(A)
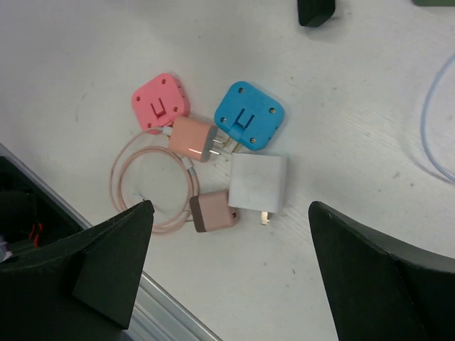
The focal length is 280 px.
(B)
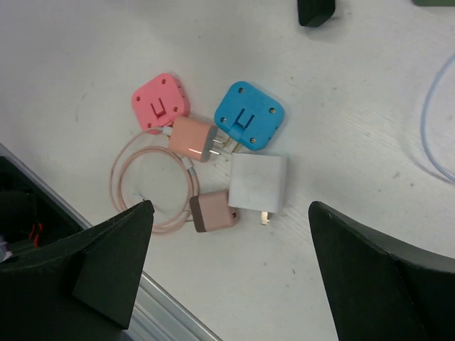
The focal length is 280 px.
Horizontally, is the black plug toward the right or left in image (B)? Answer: right
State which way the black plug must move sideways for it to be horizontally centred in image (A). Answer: left
